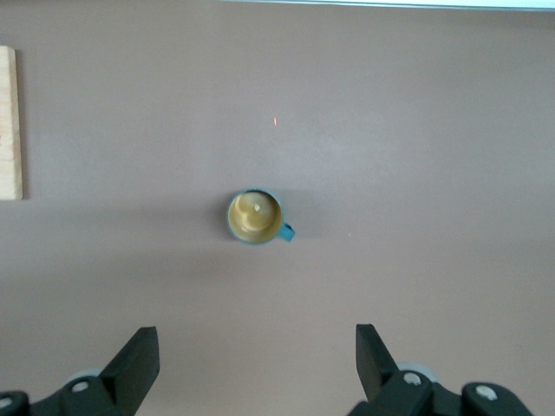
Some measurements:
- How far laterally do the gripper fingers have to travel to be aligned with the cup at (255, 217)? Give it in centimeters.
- Looks like 2.6 centimeters to the left.
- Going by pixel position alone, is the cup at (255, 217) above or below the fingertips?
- In the picture, the cup at (255, 217) is above the fingertips.
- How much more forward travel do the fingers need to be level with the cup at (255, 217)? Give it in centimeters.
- 40.2 centimeters forward.
